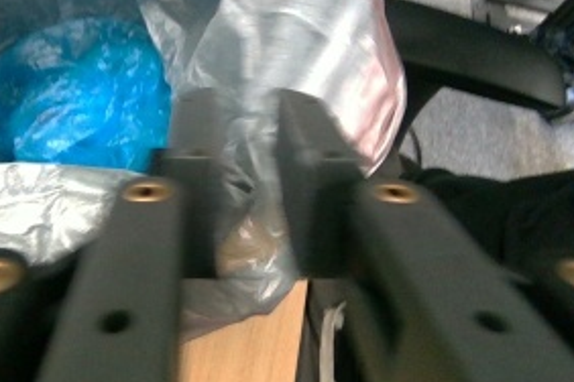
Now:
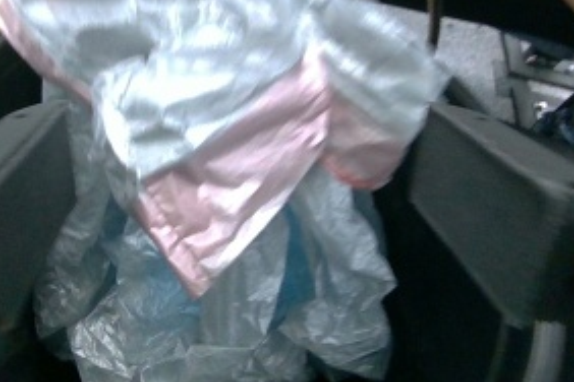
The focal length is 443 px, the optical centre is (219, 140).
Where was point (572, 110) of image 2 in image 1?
[544, 30]
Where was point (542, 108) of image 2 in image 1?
[517, 32]
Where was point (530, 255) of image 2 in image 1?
on the gripper
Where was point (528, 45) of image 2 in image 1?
out of view
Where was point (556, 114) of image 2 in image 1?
[528, 36]
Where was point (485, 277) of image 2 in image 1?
on the gripper
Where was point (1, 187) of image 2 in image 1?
on the gripper
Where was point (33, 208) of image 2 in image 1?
on the gripper
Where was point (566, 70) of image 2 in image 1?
out of view
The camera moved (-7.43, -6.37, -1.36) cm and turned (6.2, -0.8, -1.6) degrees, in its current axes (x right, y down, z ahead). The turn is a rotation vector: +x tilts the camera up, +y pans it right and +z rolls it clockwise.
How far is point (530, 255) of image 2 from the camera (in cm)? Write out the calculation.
Match in image 1: it moves with the camera, so can't triangulate
Depth ≈ 7.1 cm
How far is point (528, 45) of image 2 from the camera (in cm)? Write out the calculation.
Match in image 1: out of view, so can't triangulate
Depth ≈ 166.6 cm
